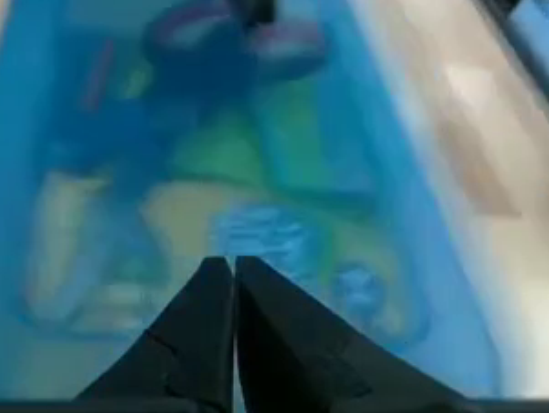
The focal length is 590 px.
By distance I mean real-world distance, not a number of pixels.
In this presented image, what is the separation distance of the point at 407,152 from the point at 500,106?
0.279ft

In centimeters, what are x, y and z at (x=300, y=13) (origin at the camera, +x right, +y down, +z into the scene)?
(1.4, -11.3, 34.9)

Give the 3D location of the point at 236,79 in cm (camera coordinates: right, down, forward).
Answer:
(-2.0, -6.3, 29.1)

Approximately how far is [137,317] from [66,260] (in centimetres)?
3.2

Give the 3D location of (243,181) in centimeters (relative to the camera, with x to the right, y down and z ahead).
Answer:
(-1.4, -1.0, 24.9)

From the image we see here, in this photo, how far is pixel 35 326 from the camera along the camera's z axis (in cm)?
18.0

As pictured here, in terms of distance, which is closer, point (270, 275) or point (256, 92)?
point (270, 275)

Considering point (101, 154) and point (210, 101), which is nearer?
point (101, 154)

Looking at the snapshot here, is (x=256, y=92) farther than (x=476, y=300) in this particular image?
Yes

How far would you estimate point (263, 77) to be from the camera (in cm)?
29.9

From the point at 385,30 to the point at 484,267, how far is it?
168 mm

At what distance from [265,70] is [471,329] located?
15.4cm

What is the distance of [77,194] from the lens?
217 mm

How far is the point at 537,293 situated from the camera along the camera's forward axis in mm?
265

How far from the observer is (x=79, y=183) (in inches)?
8.67

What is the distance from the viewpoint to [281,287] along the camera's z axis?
0.09 meters

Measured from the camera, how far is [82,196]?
0.22 meters

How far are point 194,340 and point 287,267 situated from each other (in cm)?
15.7

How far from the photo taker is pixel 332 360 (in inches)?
2.75

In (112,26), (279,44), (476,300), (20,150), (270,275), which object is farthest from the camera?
(279,44)

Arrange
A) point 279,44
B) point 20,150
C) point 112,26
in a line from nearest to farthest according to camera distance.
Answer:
1. point 20,150
2. point 112,26
3. point 279,44

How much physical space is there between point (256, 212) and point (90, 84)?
0.10 metres

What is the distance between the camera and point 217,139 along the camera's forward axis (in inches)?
10.24
